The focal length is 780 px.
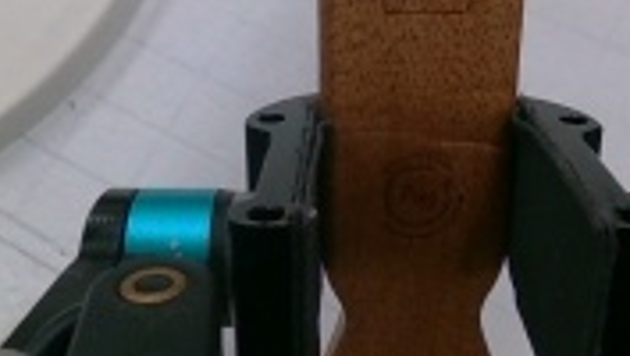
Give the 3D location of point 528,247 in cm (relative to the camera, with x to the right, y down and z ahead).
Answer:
(2.6, 0.8, 9.4)

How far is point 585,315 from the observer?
0.076 m

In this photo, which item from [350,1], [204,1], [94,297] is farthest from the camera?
[204,1]

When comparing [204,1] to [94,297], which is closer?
[94,297]

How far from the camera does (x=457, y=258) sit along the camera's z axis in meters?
0.100

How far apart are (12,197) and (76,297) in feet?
0.478

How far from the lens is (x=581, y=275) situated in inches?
3.06

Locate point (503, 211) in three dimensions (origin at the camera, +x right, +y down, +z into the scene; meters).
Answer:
(0.024, 0.004, 0.100)

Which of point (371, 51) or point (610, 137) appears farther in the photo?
point (610, 137)

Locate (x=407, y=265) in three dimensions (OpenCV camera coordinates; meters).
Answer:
(0.012, 0.011, 0.100)

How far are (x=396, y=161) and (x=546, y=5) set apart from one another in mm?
137

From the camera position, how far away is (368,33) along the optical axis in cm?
9.1

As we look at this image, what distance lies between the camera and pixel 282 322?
0.076 metres

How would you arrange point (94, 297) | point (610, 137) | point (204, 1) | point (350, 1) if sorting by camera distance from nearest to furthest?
point (94, 297)
point (350, 1)
point (610, 137)
point (204, 1)

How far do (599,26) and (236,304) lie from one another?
0.168 metres

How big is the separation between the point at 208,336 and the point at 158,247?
0.062 feet

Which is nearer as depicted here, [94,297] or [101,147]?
[94,297]

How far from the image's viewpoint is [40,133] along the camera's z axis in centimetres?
21.4

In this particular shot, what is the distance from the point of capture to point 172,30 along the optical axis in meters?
0.221

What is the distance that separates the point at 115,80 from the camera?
8.56 inches

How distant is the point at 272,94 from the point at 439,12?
125 mm

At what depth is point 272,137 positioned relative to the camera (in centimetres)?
9.2

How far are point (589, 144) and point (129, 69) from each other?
154 millimetres
